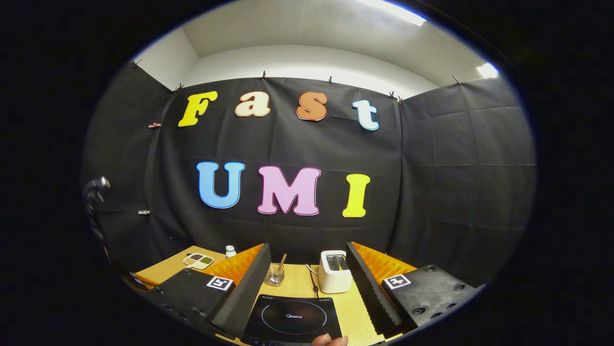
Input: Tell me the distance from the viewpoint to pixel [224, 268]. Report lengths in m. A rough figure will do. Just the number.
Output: 0.08
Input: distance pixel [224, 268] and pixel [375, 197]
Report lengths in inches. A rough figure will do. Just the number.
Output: 41
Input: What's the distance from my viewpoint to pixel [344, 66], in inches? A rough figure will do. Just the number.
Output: 46
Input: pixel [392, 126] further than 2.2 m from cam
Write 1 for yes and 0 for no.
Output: 0
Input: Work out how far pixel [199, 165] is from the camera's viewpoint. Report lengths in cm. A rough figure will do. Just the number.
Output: 84
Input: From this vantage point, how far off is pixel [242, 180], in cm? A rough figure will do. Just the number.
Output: 91
